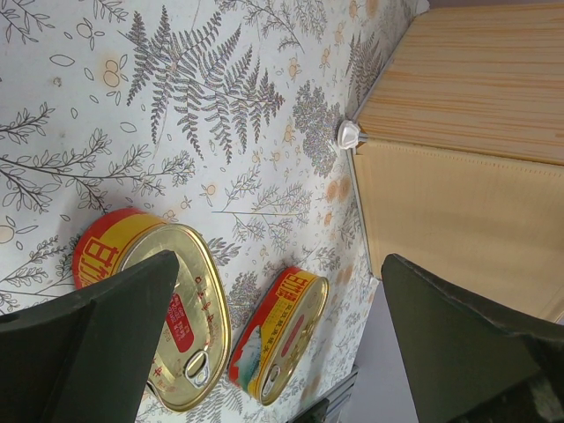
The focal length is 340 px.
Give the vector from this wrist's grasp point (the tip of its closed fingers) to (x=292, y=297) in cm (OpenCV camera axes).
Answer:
(1.2, 6.7, 21.0)

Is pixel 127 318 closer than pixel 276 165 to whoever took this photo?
Yes

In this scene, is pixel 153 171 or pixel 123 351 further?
pixel 153 171

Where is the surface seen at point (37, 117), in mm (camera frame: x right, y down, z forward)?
(-114, -45, 157)

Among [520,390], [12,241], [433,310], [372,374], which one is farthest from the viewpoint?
[372,374]

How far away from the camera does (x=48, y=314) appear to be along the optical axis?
0.08 meters

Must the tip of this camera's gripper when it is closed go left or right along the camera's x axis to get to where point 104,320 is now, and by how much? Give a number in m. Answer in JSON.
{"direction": "left", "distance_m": 0.045}

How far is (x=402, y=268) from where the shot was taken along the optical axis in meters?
0.12

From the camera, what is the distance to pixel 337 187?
18.32 inches

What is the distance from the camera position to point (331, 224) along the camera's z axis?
48.0cm

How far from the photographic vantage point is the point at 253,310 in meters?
0.36

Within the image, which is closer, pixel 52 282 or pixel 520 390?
pixel 520 390

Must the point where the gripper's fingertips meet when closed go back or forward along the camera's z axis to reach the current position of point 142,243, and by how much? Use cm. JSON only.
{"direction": "forward", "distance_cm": 2.3}

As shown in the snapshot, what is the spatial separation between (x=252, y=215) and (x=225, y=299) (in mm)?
99

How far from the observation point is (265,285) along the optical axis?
0.37 m

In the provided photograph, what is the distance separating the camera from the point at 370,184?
1.592 ft

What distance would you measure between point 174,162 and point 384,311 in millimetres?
744

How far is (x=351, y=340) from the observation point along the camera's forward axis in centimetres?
73.8

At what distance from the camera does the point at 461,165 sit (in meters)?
0.37

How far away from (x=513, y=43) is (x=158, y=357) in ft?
1.76

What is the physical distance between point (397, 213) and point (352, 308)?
259mm

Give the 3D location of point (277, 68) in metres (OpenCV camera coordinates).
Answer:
(-0.006, -0.127, 0.293)

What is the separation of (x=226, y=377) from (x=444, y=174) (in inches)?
12.98

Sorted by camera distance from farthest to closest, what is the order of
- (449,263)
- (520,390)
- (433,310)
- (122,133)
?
(449,263) → (122,133) → (433,310) → (520,390)

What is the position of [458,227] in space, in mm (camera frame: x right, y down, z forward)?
(235, 16, 459)

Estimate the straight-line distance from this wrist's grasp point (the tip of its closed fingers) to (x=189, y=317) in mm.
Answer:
104

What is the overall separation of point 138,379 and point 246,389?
0.25 m
